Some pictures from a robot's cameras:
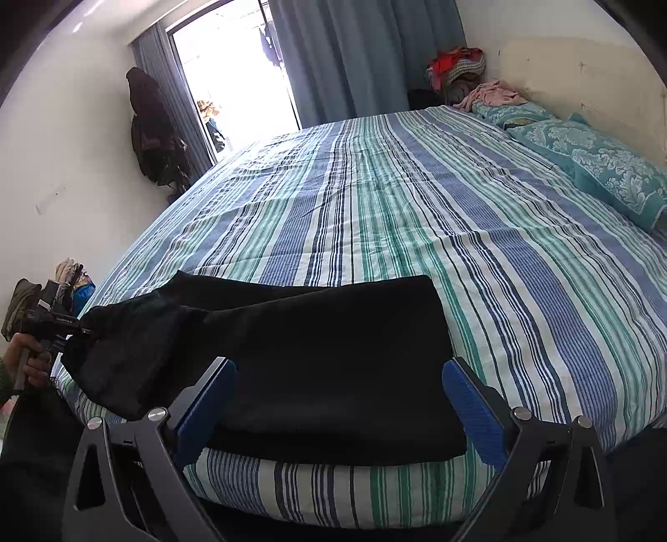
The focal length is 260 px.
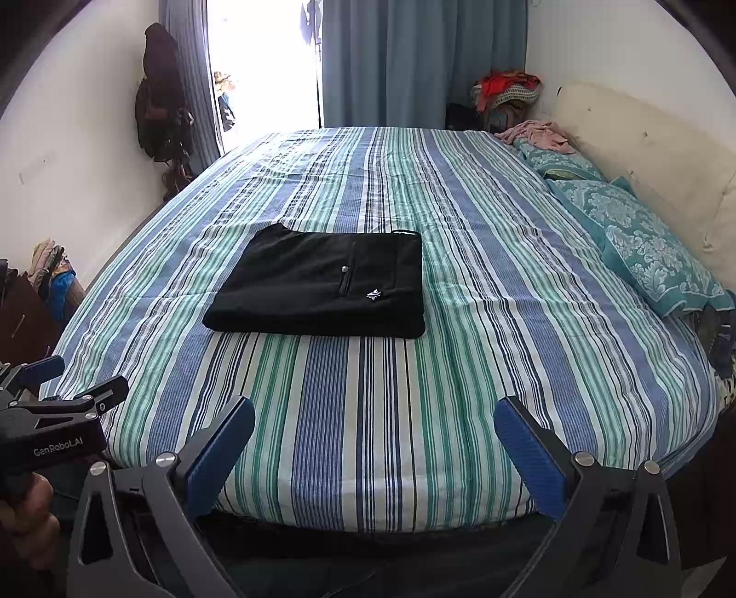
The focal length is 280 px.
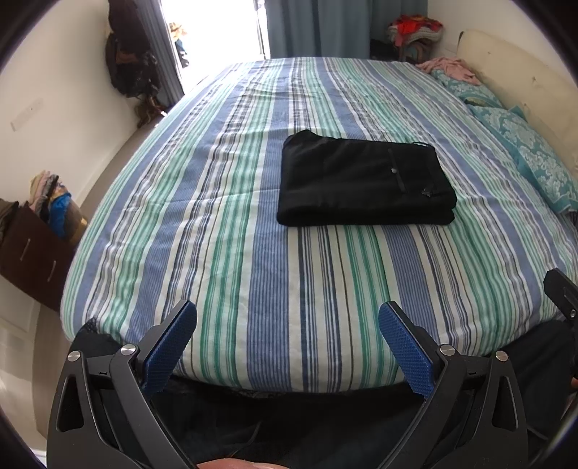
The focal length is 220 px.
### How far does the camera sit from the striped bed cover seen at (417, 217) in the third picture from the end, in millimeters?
About 394 mm.

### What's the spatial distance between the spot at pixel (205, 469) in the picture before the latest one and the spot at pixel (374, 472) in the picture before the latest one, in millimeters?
Roughly 231 mm in a straight line.

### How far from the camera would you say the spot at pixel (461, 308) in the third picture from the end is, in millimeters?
Close to 235 mm.

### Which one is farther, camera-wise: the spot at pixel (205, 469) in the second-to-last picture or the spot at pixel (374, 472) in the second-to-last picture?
The spot at pixel (374, 472) in the second-to-last picture sits farther back.

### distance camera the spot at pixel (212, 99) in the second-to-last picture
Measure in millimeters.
Somewhere near 1758 mm.

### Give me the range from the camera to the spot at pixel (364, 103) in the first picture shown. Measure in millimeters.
About 1839 mm from the camera.

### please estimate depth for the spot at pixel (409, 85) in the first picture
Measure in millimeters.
About 1734 mm.

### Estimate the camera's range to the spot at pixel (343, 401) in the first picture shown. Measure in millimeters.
Around 179 mm.

